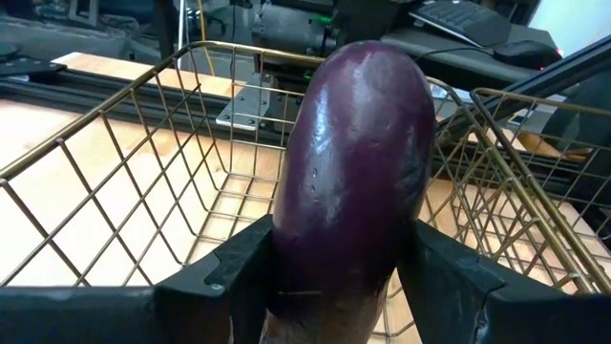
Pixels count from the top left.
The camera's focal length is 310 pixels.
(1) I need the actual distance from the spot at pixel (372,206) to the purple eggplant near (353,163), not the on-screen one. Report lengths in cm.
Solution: Just about 1.1 centimeters.
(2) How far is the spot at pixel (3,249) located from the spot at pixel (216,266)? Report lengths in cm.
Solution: It comes to 24.9 centimeters.
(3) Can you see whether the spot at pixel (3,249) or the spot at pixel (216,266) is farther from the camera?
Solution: The spot at pixel (3,249) is farther.
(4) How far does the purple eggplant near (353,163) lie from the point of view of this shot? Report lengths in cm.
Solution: Around 6.9 centimeters.
